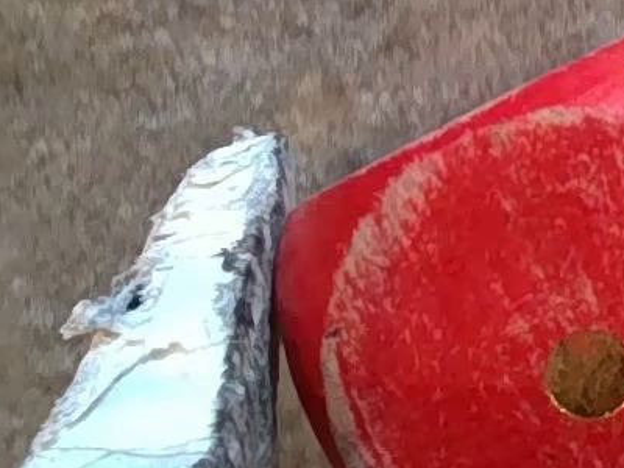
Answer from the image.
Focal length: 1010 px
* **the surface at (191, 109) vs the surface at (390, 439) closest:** The surface at (390, 439).
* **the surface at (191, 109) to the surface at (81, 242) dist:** 24 millimeters.
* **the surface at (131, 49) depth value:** 143 millimeters.
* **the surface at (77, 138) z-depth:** 145 millimeters.
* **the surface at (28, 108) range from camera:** 146 millimeters.
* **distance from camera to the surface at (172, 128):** 143 millimeters.
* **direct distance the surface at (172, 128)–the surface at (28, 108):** 20 millimeters.
